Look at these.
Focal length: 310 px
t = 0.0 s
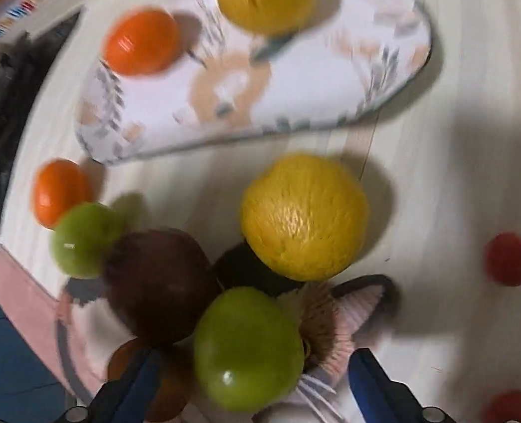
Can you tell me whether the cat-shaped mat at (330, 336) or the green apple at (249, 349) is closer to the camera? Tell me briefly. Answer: The green apple is closest.
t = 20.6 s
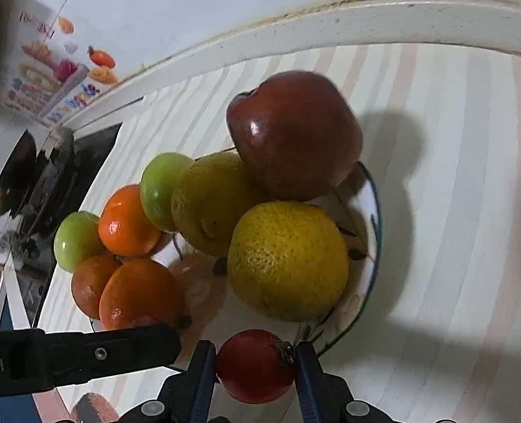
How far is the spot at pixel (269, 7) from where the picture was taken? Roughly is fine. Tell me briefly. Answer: Roughly 27 cm from the viewpoint.
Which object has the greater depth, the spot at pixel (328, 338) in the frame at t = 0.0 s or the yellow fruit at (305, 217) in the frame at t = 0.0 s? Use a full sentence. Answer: My answer is the spot at pixel (328, 338) in the frame at t = 0.0 s.
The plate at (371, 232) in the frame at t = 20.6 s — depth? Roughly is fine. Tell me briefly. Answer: 14 cm from the camera.
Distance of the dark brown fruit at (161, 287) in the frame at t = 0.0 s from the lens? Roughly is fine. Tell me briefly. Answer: Estimated at 14 cm.
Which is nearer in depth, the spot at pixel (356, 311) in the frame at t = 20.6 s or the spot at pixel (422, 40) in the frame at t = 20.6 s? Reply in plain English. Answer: Going with the spot at pixel (356, 311) in the frame at t = 20.6 s.
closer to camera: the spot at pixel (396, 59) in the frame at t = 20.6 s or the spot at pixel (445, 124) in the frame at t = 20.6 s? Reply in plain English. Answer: The spot at pixel (445, 124) in the frame at t = 20.6 s, it seems.
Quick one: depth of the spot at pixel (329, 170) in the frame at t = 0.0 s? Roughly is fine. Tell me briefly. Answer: That's 12 cm.
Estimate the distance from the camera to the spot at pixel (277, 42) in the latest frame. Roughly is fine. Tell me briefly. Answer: It's about 30 cm away.
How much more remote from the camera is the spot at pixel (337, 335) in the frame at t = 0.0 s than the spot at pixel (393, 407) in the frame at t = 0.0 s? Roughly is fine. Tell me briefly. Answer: About 9 cm.
